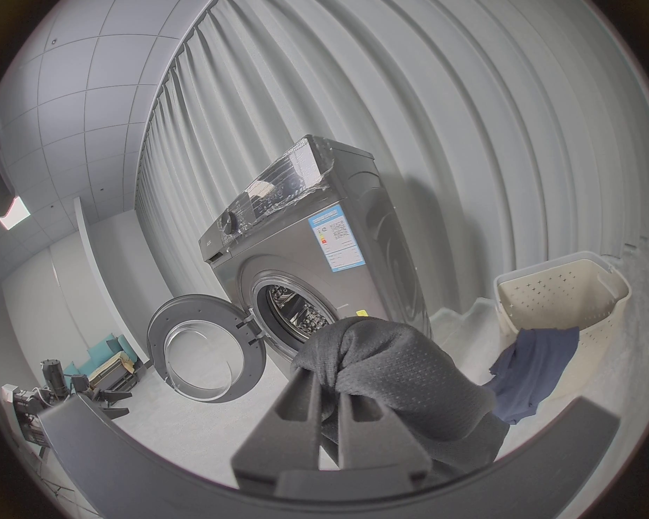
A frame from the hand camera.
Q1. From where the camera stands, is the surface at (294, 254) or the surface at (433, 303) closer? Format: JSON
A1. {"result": "surface at (294, 254)"}

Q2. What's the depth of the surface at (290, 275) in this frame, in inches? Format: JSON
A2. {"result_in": 16.8}

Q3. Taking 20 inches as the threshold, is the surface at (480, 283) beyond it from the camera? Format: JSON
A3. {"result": true}

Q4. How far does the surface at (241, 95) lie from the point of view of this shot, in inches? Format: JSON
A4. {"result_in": 30.7}

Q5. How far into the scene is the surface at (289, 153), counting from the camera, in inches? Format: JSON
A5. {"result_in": 11.2}

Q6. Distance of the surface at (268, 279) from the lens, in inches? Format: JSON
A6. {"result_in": 18.4}

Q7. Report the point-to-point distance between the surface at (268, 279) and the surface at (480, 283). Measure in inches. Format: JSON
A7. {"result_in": 37.9}

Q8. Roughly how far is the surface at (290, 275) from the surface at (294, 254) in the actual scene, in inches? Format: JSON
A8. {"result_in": 2.8}

